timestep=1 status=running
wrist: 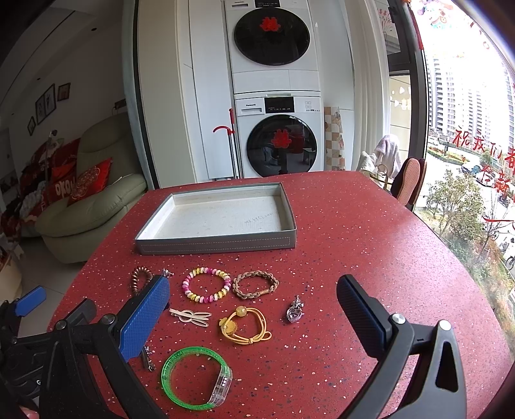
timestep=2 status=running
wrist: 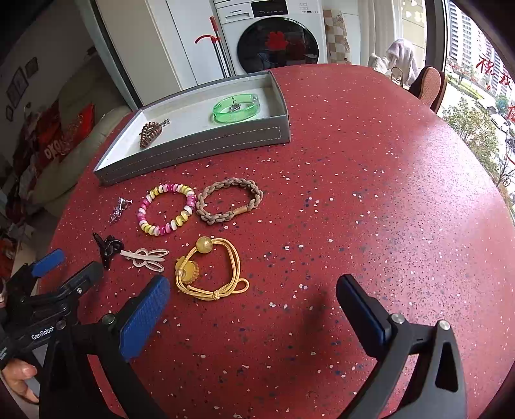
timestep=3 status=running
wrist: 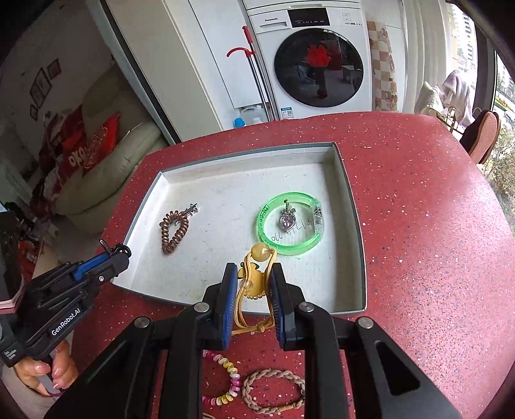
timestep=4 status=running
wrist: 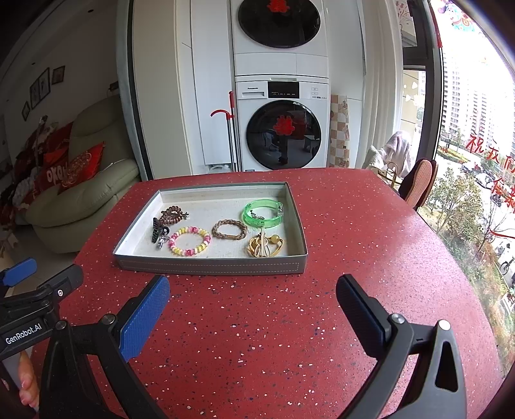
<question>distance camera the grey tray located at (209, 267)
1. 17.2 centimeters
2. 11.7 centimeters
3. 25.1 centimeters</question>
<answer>3</answer>
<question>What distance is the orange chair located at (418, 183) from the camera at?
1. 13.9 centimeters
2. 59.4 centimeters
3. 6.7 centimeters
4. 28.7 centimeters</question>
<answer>2</answer>
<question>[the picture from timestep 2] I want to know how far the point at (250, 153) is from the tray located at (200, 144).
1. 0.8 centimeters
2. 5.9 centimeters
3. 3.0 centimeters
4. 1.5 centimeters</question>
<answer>2</answer>
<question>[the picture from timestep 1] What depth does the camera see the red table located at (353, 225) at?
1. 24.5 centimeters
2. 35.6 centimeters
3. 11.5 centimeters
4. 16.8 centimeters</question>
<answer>2</answer>
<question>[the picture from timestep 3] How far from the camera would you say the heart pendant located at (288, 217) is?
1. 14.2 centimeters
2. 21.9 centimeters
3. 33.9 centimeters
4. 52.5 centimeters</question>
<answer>2</answer>
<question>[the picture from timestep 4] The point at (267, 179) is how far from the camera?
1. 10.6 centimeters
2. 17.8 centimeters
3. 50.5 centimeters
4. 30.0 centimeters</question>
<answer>3</answer>
